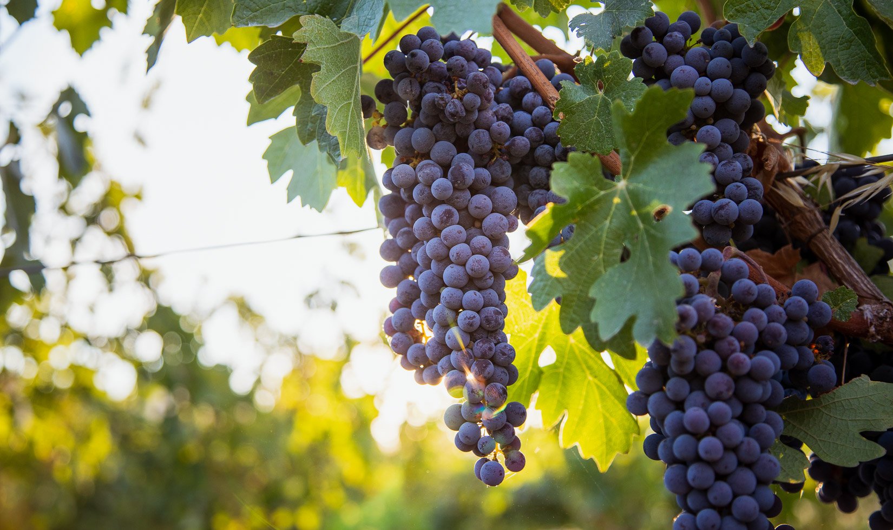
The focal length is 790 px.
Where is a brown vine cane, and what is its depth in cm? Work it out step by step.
Location: (541, 81)
Opposite edges: (493, 17), (618, 174)
Size in pixels = sqrt((618 - 493)^2 + (174 - 17)^2) = 201 px
Real size ≈ 10.8 cm
Depth = focal length * real size / size in pixels = 790 * 10.8 / 201 = 42.4 cm
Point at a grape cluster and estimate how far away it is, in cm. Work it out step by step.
Location: (453, 234)
Opposite edges: (428, 27), (481, 480)
Size in pixels = sqrt((481 - 428)^2 + (480 - 27)^2) = 456 px
Real size ≈ 23.3 cm
Depth = focal length * real size / size in pixels = 790 * 23.3 / 456 = 40.4 cm
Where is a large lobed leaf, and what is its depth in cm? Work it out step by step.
Location: (622, 224)
Opposite edges: (588, 322), (666, 92)
Size in pixels = sqrt((666 - 588)^2 + (322 - 92)^2) = 243 px
Real size ≈ 10.6 cm
Depth = focal length * real size / size in pixels = 790 * 10.6 / 243 = 34.5 cm
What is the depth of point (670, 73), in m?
0.417
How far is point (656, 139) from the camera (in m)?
0.348
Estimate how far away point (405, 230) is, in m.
0.424
